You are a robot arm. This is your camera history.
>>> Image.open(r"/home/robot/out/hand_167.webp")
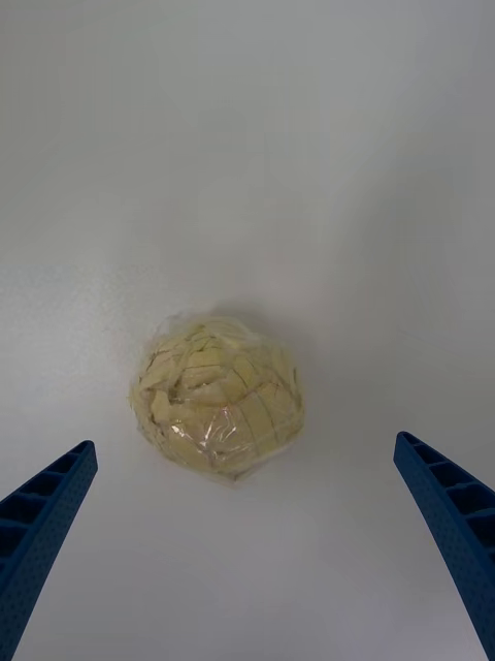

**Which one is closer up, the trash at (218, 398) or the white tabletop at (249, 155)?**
The trash is nearer the lens.

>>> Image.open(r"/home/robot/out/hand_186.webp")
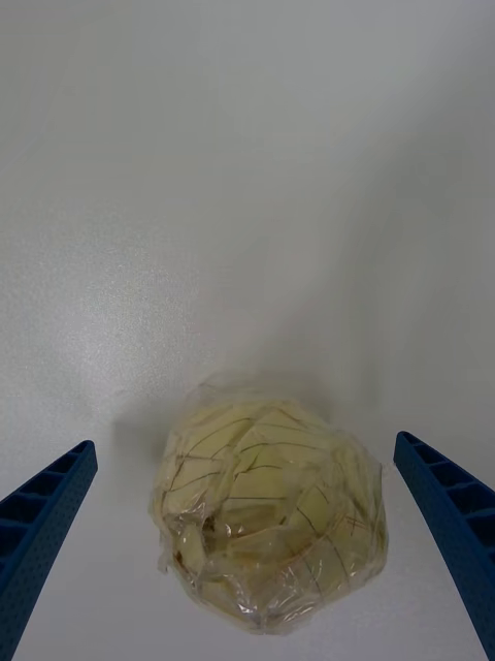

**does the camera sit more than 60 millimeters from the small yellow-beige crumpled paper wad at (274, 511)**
yes

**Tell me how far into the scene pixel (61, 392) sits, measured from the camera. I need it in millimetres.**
Around 148 millimeters.

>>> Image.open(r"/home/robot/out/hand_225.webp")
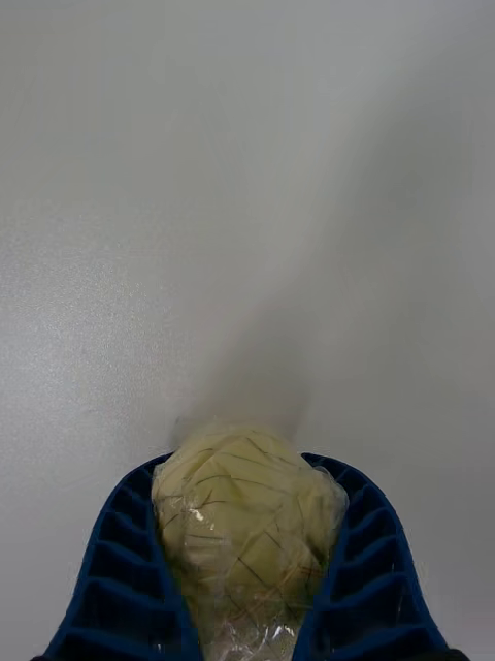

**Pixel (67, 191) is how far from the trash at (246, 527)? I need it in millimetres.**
Roughly 114 millimeters.

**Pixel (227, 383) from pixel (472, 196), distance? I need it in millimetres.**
About 108 millimeters, straight-line.

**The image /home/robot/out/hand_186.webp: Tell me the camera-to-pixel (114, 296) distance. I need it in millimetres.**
The depth is 144 millimeters.

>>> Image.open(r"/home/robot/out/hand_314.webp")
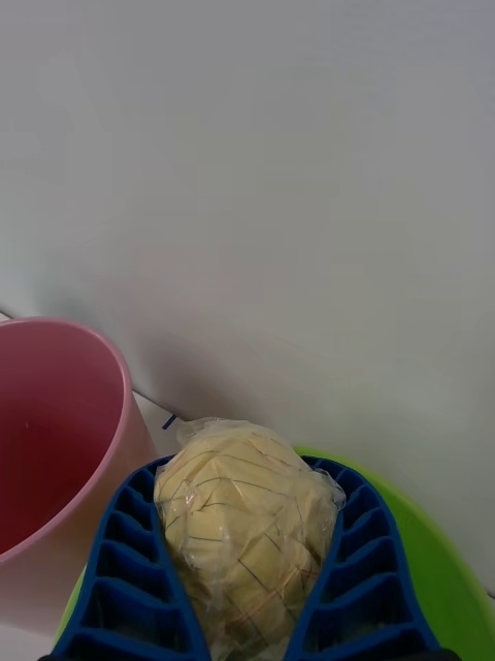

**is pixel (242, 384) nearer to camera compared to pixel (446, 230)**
no

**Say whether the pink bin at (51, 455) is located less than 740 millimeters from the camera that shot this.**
yes

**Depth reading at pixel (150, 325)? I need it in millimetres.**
Somewhere near 402 millimeters.

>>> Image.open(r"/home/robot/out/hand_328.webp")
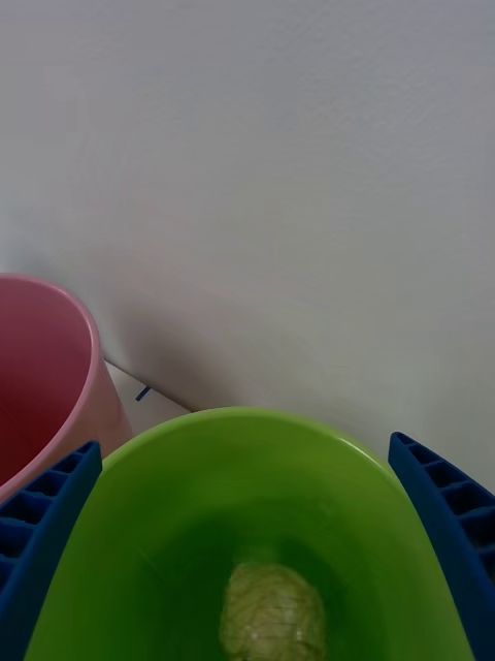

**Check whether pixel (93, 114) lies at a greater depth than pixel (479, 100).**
yes

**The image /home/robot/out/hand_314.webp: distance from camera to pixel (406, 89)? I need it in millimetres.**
It's 170 millimeters away.

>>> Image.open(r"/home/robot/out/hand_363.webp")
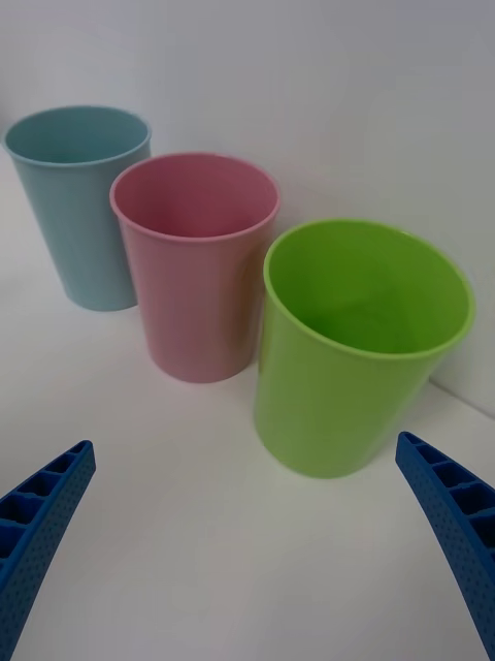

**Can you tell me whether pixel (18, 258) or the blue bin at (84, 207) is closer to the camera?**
The nearer one is the blue bin at (84, 207).

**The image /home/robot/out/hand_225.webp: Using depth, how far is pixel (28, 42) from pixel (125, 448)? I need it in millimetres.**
Around 134 millimeters, point to point.

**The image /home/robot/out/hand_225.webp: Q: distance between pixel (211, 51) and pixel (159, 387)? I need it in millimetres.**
Roughly 111 millimeters in a straight line.

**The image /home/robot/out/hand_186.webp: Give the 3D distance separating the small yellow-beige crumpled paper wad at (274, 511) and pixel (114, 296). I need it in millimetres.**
Somewhere around 91 millimeters.

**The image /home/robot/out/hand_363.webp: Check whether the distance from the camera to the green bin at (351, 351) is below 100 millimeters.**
no

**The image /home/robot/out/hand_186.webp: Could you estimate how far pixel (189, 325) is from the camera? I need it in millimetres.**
About 146 millimeters from the camera.

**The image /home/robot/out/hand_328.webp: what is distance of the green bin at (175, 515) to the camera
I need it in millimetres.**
About 227 millimeters.

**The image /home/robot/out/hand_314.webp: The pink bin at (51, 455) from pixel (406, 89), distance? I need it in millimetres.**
Just about 369 millimeters.

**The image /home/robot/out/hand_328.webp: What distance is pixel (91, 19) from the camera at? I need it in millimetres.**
Estimated at 229 millimeters.

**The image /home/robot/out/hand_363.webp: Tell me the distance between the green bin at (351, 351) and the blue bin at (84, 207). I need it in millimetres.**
Best guess: 350 millimeters.

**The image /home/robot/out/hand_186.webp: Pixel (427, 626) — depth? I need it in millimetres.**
It's roughly 163 millimeters from the lens.

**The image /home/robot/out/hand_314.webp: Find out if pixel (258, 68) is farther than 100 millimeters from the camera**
yes

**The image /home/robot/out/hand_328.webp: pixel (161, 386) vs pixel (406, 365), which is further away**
Pixel (161, 386), I'd say.

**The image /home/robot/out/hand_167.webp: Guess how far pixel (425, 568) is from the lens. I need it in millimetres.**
Somewhere near 211 millimeters.

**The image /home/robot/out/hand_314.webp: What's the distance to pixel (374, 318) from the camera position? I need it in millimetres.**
248 millimeters.

